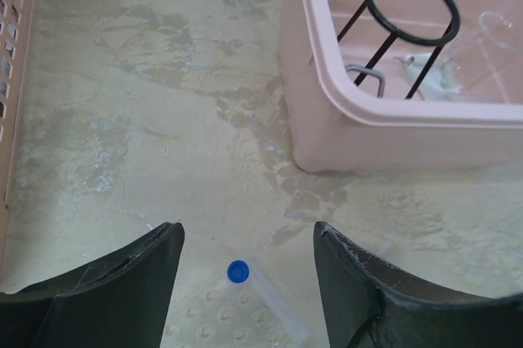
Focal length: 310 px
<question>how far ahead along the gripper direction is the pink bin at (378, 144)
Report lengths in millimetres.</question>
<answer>96 millimetres</answer>
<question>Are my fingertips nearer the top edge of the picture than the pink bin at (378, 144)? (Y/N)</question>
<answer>N</answer>
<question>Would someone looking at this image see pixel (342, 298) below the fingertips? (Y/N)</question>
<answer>Y</answer>
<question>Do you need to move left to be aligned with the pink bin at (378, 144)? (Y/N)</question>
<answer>N</answer>
